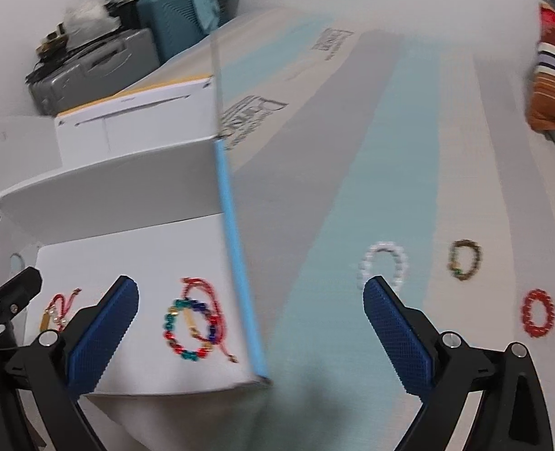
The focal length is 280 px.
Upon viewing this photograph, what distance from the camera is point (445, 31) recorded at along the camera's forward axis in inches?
28.86

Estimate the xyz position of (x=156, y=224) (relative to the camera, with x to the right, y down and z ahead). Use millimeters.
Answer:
(-161, 0, 349)

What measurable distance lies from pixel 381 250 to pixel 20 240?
0.501m

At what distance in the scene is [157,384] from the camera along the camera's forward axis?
0.765 ft

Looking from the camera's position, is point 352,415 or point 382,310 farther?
point 352,415

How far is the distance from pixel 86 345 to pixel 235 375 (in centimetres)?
21.3

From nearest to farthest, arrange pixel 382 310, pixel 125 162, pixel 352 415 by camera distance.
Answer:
pixel 382 310
pixel 352 415
pixel 125 162

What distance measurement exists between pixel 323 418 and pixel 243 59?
33.75 inches

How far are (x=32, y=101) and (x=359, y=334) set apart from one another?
1140 millimetres

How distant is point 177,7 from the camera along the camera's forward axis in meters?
0.763

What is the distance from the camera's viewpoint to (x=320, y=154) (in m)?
0.441

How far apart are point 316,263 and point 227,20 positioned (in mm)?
1274

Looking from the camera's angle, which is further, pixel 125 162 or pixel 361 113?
pixel 361 113

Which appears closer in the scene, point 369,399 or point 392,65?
point 369,399

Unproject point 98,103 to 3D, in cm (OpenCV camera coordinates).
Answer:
(-33.5, -22.5, 41.1)

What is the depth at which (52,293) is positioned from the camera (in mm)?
281

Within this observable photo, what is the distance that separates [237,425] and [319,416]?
0.251 ft

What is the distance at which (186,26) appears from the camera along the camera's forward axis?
846mm

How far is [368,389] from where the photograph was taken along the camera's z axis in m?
0.229

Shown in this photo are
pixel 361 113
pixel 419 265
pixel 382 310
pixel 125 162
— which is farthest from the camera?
pixel 361 113

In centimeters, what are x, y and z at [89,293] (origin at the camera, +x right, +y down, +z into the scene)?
(-23.4, 9.2, 28.8)

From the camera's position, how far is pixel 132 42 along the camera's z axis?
69.2 centimetres

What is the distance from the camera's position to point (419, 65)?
695 mm
